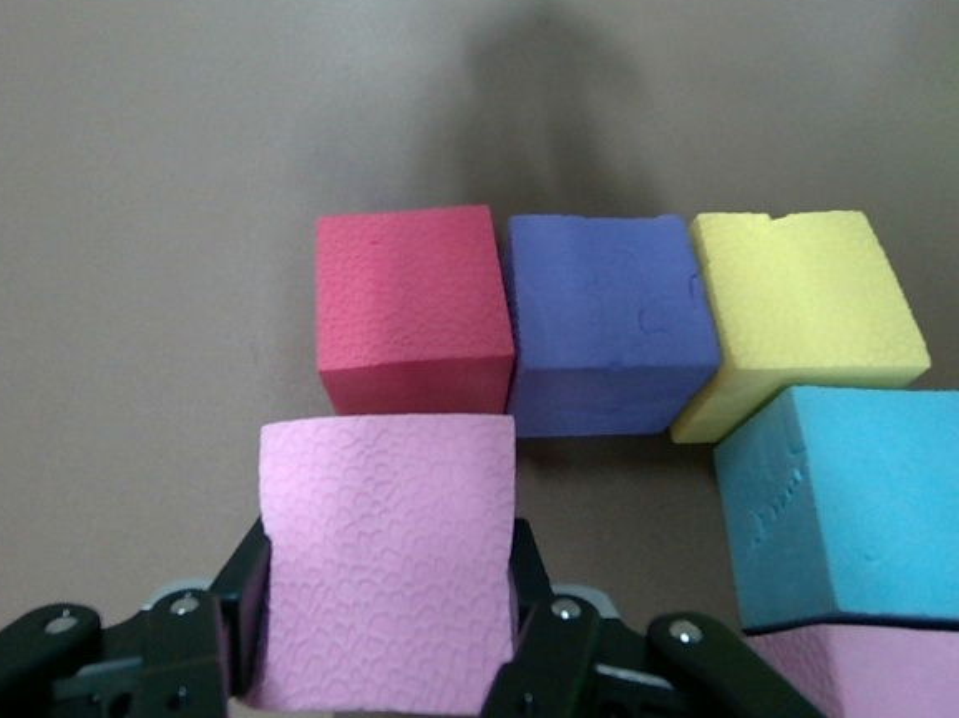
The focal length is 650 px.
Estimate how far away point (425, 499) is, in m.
0.139
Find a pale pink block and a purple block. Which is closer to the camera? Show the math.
Pale pink block: at (856, 672), depth ≈ 15.0 cm
Purple block: at (614, 329), depth ≈ 19.8 cm
Depths: 15.0 < 19.8
Answer: pale pink block
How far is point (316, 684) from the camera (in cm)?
12.4
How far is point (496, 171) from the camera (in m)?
0.308
